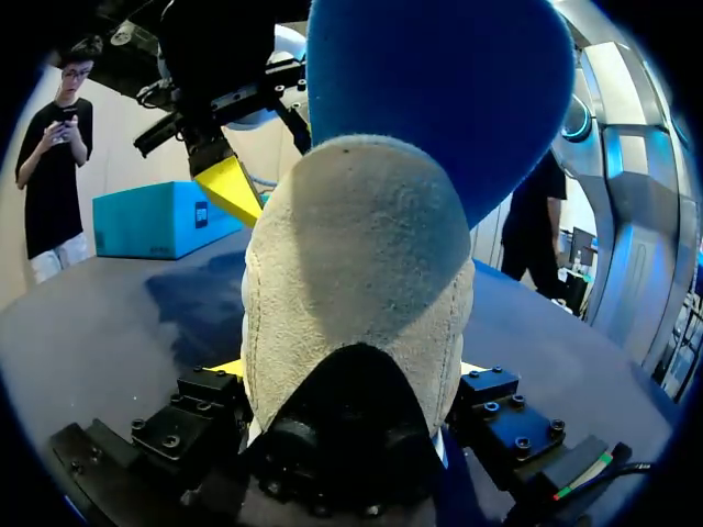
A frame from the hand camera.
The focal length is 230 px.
Seen from the camera, which is farther off, pixel (297,108) or pixel (211,234)? Answer: The farther one is pixel (211,234).
distance from pixel (211,234) to pixel (297,108)? Answer in meters. No need to be exact. Answer: Somewhere around 0.46 m.
I'm wondering how far pixel (539,312) is from pixel (368,264). Answer in meters. No need to be exact. Answer: That's roughly 0.32 m.
depth of pixel (368,264)
Answer in meters. No need to be exact. Answer: Somewhere near 0.06 m.
Along the camera's viewing axis, how much farther is pixel (162,189) than pixel (205,377)? Answer in meters. No need to be exact. Answer: 0.22 m.
If I'm looking through this camera, how far away is pixel (246,165)? Answer in meters. No need to be exact. Answer: The camera is 2.30 m from pixel (246,165).
Can you estimate how far pixel (246,165) is from pixel (162,189)? Answer in meters. No need to be exact. Answer: roughly 2.43 m
From where this photo was taken, how far away is pixel (539,312)? Answer in meters. No need to be exact. Answer: 0.24 m.
